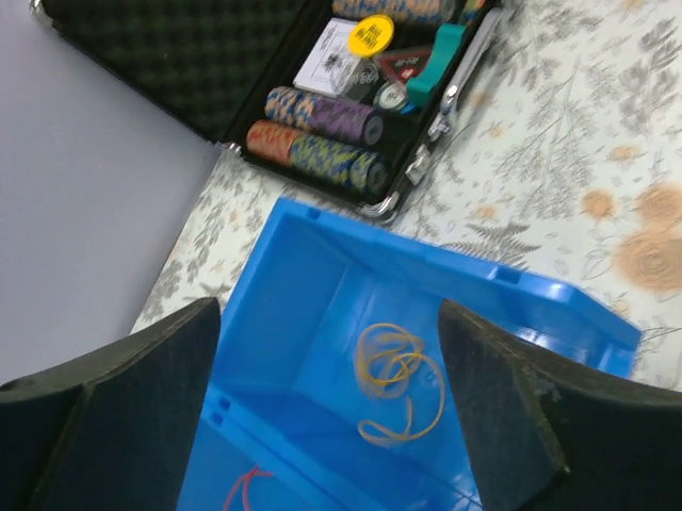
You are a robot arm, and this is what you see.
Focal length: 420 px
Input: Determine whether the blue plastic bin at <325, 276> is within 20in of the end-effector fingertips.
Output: Yes.
